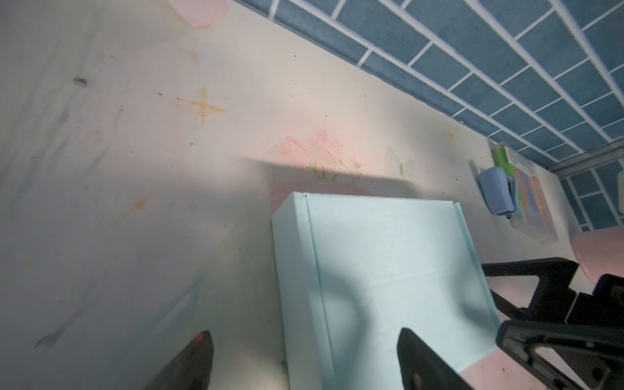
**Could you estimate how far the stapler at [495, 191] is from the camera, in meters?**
About 0.295 m.

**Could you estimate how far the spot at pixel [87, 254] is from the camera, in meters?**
About 0.102 m.

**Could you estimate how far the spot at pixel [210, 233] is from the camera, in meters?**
About 0.130 m.

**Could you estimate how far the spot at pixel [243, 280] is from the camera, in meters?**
About 0.130 m.

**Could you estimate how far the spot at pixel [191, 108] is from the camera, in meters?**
About 0.148 m.

